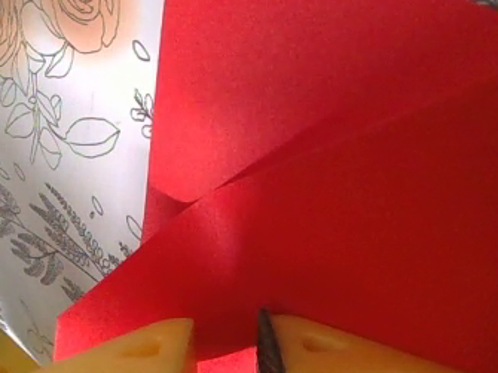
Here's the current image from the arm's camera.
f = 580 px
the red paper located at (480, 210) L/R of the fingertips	right
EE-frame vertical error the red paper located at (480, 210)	4 centimetres up
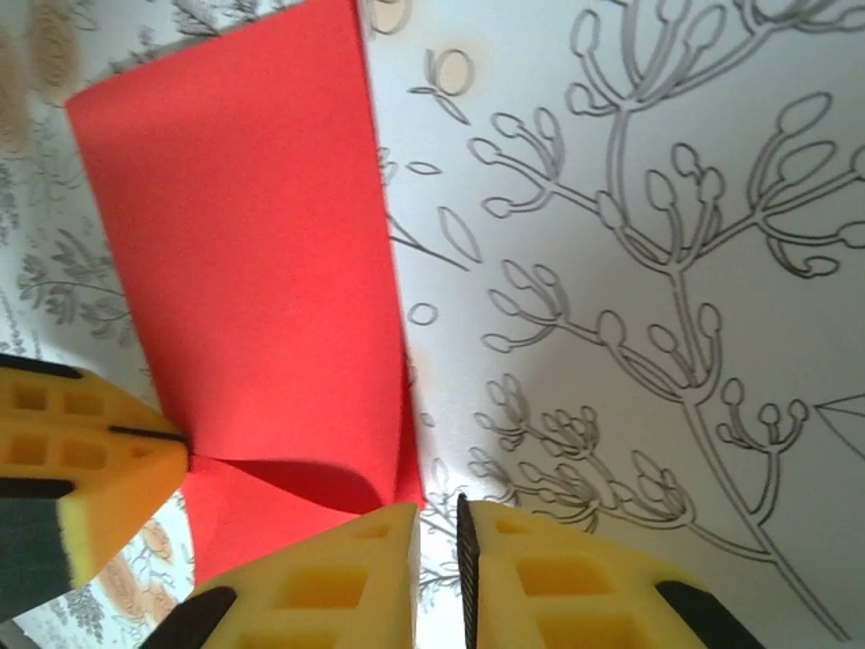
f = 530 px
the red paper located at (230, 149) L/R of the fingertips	left
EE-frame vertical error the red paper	6 centimetres up
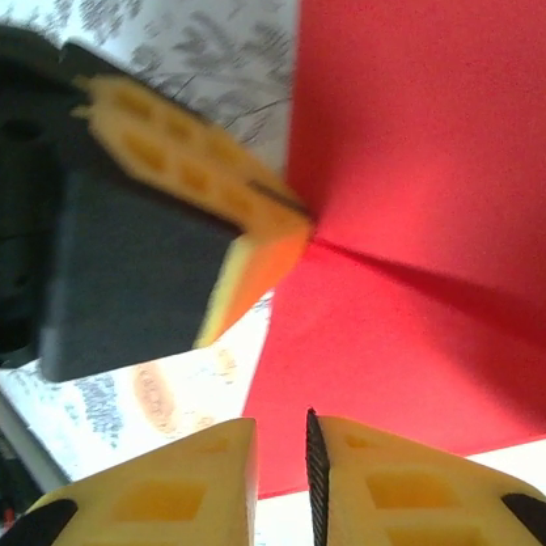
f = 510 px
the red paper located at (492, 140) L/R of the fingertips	right
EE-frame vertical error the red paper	5 centimetres up
